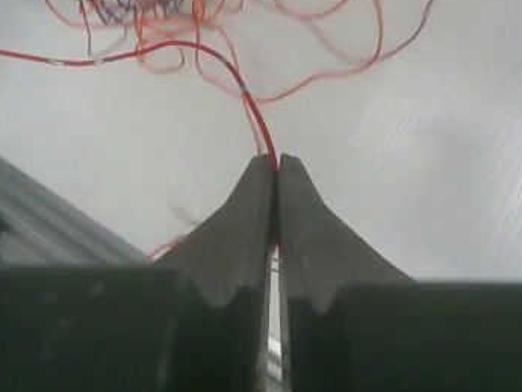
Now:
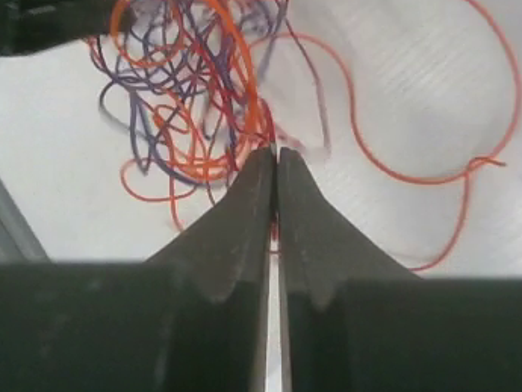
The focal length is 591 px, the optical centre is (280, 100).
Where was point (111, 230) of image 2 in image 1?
[156, 187]
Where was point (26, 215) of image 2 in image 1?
[90, 210]
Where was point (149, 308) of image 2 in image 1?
on the gripper
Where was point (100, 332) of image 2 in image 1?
on the gripper
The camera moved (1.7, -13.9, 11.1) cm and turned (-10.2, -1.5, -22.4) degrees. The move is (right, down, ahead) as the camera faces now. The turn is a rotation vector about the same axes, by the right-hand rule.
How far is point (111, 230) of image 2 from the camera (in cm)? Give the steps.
In image 1: (156, 187)
Lens distortion: small
With the camera's turn undone = (156, 187) rotated by (10.2, 1.5, 22.4) degrees = (169, 33)
Parallax in y = 33 - 230 = -197 px
Pixels from centre = 33 - 100 = -67 px
Depth = (focal length * move down - pixels from centre * move ahead) / parallax = (591 * (-13.9) - (-67) * 11.1) / (-197) = (-8214.9 - (-743.7)) / (-197) = -7471.2 / (-197) = 37.9 cm
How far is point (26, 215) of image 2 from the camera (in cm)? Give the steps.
In image 1: (90, 210)
Lens distortion: small
With the camera's turn undone = (90, 210) rotated by (10.2, 1.5, 22.4) degrees = (101, 30)
Parallax in y = 30 - 215 = -185 px
Pixels from centre = 30 - 100 = -70 px
Depth = (focal length * move down - pixels from centre * move ahead) / parallax = (591 * (-13.9) - (-70) * 11.1) / (-185) = (-8214.9 - (-777)) / (-185) = -7437.9 / (-185) = 40.2 cm
